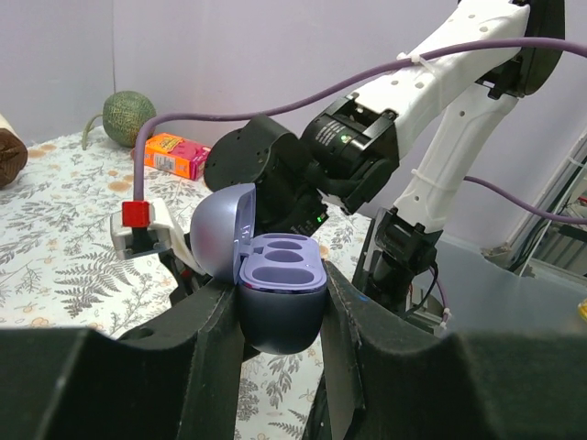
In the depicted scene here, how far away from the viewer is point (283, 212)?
27.8 cm

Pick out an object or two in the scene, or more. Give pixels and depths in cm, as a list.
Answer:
- charging case (280, 289): 9.9 cm

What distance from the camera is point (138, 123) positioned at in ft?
2.553

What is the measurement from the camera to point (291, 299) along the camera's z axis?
10.0 centimetres

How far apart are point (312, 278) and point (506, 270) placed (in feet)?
2.599

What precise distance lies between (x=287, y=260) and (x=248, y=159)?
0.140 m

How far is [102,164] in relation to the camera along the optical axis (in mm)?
740

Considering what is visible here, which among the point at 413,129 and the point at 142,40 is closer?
the point at 413,129

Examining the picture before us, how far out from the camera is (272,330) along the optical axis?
10.3 centimetres

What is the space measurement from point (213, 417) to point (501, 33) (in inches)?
15.35

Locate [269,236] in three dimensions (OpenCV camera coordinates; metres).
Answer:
(-0.007, 0.005, 0.141)

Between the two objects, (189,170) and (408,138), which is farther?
(189,170)

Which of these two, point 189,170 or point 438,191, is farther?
point 189,170

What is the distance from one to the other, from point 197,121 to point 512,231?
2.541 feet

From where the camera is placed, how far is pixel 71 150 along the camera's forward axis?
2.490 ft

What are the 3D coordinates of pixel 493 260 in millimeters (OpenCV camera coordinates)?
(450, 81, 774)

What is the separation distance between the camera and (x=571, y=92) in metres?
0.632

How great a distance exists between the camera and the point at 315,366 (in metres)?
0.447
